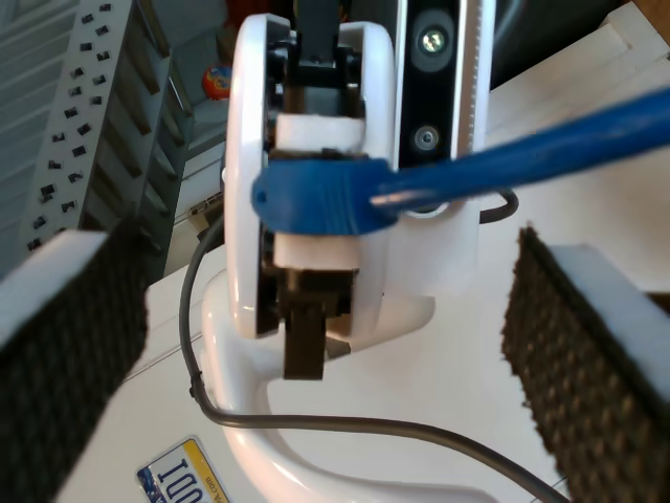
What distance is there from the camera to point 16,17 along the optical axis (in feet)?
12.105

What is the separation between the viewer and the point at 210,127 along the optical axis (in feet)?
15.516

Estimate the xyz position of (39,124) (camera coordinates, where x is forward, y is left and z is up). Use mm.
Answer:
(3453, 1630, 672)

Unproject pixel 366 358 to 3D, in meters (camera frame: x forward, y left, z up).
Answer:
(1.361, -0.052, -0.234)

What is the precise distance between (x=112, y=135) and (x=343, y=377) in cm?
271.9

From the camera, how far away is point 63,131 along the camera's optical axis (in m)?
3.372

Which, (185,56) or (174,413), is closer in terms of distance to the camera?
(174,413)

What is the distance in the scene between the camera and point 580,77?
1857 mm

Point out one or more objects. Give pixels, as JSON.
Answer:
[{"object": "held plug", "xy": [335, 204]}]

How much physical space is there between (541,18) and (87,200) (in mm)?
2463

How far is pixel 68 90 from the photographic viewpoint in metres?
3.472

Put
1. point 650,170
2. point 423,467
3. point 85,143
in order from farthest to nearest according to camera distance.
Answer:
point 85,143 → point 650,170 → point 423,467

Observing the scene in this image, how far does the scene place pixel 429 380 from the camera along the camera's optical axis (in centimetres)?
135.8

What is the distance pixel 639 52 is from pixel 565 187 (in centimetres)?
48.6

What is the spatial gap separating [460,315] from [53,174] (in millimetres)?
2575

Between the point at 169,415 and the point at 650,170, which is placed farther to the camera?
the point at 650,170

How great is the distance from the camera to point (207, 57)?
4447 millimetres

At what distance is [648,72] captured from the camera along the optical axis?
1877 millimetres
